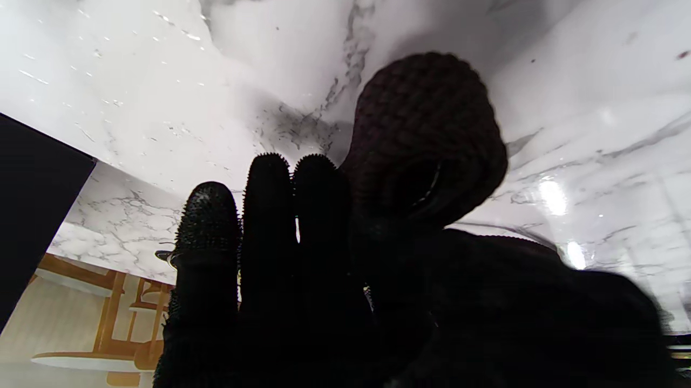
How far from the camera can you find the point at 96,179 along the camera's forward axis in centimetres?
20.7

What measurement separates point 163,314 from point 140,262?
0.308 m

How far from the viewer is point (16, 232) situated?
0.147 metres

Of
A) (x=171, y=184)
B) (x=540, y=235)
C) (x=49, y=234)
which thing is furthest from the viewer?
(x=540, y=235)

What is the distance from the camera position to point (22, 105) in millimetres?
147

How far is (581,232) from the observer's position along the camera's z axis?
0.228m

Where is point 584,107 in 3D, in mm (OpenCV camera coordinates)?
(106, -39, 126)

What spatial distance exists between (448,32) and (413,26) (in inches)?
0.50

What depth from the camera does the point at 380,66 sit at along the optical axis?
116 mm

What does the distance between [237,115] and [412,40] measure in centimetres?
8.7

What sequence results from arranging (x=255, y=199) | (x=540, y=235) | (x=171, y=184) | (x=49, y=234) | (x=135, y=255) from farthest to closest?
1. (x=135, y=255)
2. (x=540, y=235)
3. (x=171, y=184)
4. (x=49, y=234)
5. (x=255, y=199)

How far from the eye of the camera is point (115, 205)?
24.1 cm

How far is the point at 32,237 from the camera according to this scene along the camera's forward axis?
5.98 inches

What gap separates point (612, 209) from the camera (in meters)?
0.195

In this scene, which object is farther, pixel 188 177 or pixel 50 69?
pixel 188 177

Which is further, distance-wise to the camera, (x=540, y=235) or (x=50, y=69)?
(x=540, y=235)

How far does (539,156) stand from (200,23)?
16.8 centimetres

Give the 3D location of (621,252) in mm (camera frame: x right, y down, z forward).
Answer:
(248, 48, 255)

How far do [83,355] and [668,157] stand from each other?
0.731 m

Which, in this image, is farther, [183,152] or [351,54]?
[183,152]

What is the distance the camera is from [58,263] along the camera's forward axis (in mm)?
482

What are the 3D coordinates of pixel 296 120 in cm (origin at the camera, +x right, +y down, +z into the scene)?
(-2.0, -3.8, 14.5)

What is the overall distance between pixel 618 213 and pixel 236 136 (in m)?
0.253
